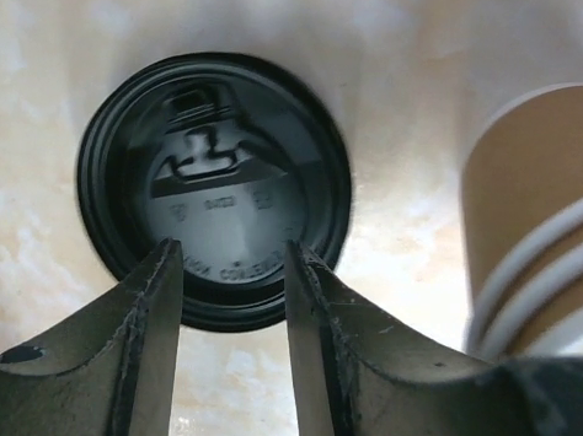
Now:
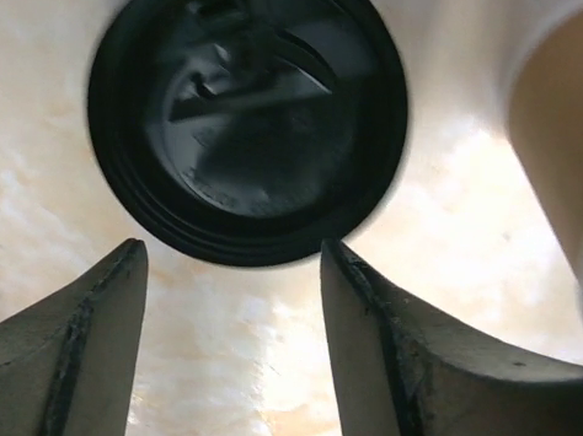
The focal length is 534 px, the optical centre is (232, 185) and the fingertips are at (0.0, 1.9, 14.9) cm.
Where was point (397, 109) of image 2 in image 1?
[341, 193]
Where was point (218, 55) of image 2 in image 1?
[190, 143]
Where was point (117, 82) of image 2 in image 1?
[108, 159]
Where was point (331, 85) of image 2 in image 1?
[288, 169]
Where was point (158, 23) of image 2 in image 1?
[140, 114]
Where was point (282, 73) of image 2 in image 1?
[244, 158]
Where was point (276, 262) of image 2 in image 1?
[250, 328]
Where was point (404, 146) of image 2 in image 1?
[350, 223]
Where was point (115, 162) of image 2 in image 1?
[103, 230]
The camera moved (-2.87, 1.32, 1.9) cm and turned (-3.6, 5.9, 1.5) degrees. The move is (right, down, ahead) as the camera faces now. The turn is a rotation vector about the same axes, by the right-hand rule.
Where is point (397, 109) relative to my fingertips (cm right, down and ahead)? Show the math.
Same point in image 1: (341, 193)
Lens distortion: small
Corrected for the turn = (341, 193) rotated by (3.6, -5.9, -1.5) degrees = (285, 157)
Shift in x = 285 - 397 = -112 px
Pixels from centre = 285 - 232 = 53 px
Depth = (focal length × move right - pixels from centre × move ahead) / shift = (534 × (-2.87) - 53 × 1.9) / (-112) = (-1532.58 - 100.7) / (-112) = -1633.28 / (-112) = 14.6 cm
Right of the camera = (x - centre x) × depth / focal length = (397 - 232) × 14.6 / 534 = 4.5 cm
Down from the camera = (y - centre y) × depth / focal length = (109 - 185) × 14.6 / 534 = -2.1 cm
From the fingertips = (right, down, depth) - fingertips = (4.5, -2.1, 14.6) - (0.0, 1.9, 14.9) = (4.5, -4.0, -0.3) cm
Would closing now pinch that exact spot? no
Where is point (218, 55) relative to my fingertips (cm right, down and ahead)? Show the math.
Same point in image 1: (190, 143)
Lens distortion: small
Corrected for the turn = (190, 143) rotated by (3.6, -5.9, -1.5) degrees = (132, 110)
Shift in x = 132 - 218 = -86 px
Pixels from centre = 132 - 232 = -100 px
Depth = (focal length × move right - pixels from centre × move ahead) / shift = (534 × (-2.87) - (-100) × 1.9) / (-86) = (-1532.58 - (-190)) / (-86) = -1342.58 / (-86) = 15.6 cm
Right of the camera = (x - centre x) × depth / focal length = (218 - 232) × 15.6 / 534 = -0.4 cm
Down from the camera = (y - centre y) × depth / focal length = (55 - 185) × 15.6 / 534 = -3.8 cm
From the fingertips = (right, down, depth) - fingertips = (-0.4, -3.8, 15.6) - (0.0, 1.9, 14.9) = (-0.4, -5.7, 0.7) cm
Would closing now pinch that exact spot? no
